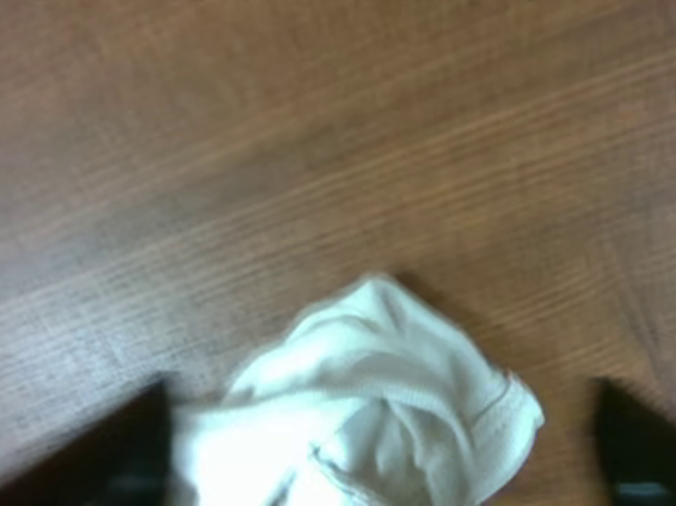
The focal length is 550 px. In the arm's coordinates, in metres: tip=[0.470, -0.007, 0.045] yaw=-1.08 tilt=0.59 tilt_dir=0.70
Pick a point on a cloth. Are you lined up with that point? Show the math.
Cloth: at (370, 414)
Going straight down, the gripper lands at: (423, 356)
Offset right in the picture ≈ -0.014 m
Offset up in the picture ≈ -0.015 m
Picture right, in the arm's axes = (cos(yaw), sin(yaw)) = (cos(-1.08), sin(-1.08)) = (0.471, -0.882)
Picture up, in the arm's axes = (-sin(yaw), cos(yaw)) = (0.882, 0.471)
Move = offset right × picture right + offset up × picture up = -0.014 × (0.471, -0.882) + (-0.015) × (0.882, 0.471) = (-0.020, 0.005) m
Target = tip + move = (0.470, -0.007) + (-0.020, 0.005) = (0.450, -0.002) m
Length of the move = √((-0.020)² + 0.005²) = 0.021 m
Lined up (within 0.02 m)? 0.021 ≥ 0.02, so no
